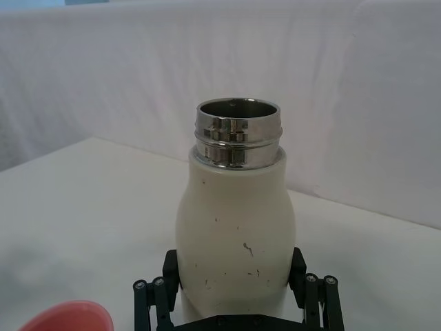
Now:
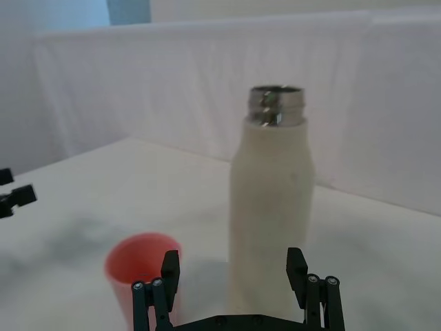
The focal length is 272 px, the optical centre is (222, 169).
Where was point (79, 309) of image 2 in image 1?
out of view
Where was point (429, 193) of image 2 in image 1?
[424, 204]
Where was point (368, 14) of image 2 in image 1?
out of view
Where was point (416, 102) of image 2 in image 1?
[412, 101]
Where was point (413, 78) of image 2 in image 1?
[410, 73]
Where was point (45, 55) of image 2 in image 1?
out of view
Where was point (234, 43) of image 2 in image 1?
[198, 29]
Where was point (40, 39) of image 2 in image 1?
out of view
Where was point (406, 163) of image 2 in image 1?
[399, 171]
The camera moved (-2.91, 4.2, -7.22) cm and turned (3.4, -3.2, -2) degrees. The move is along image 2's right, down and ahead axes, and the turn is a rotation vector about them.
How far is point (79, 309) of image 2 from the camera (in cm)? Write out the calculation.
Same point in image 1: out of view, so can't triangulate
Depth by eye ≈ 28.7 cm
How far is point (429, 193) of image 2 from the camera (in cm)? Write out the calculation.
Same point in image 1: (424, 204)
Lens distortion: small
Corrected for the turn = (424, 204) rotated by (-3.4, 3.2, 2) degrees = (449, 230)
Shift in y = 230 − 193 = 37 px
Pixels from centre = 230 − 169 = 61 px
Depth = (focal length × move down − pixels from centre × move ahead) ÷ shift = (272 × 4.2 − 61 × (-7.22)) ÷ 37 = (1142.4 − (-440.42)) ÷ 37 = 1582.82 ÷ 37 = 42.8 cm
